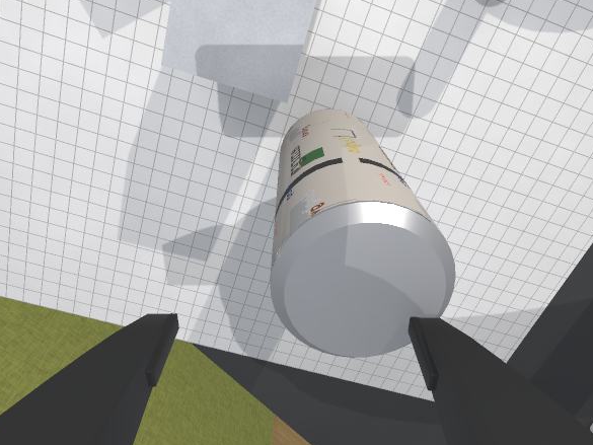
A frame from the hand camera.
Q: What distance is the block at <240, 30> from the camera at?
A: 163 mm, roughly.
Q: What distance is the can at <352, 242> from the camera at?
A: 111 mm, roughly.
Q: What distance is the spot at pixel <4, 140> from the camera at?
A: 233 mm, roughly.
